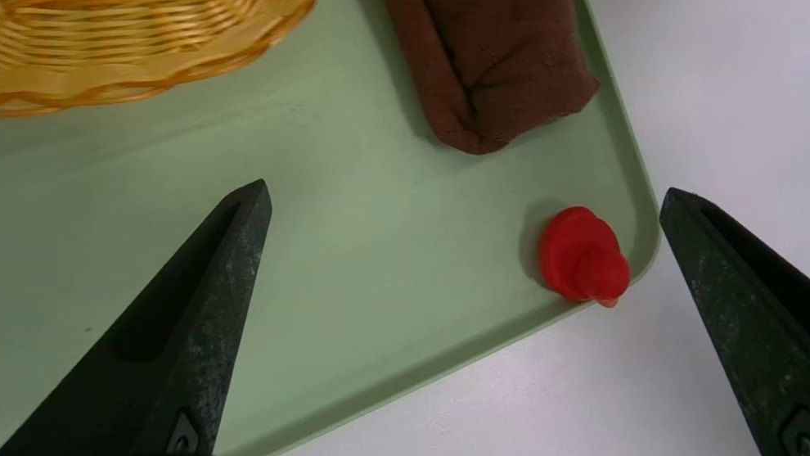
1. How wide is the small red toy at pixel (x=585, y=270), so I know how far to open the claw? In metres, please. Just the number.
0.049
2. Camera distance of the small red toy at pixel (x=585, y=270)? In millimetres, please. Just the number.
265
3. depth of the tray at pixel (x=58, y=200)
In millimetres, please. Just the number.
235
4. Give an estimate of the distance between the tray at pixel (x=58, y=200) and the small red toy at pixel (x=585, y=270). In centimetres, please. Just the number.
24.9
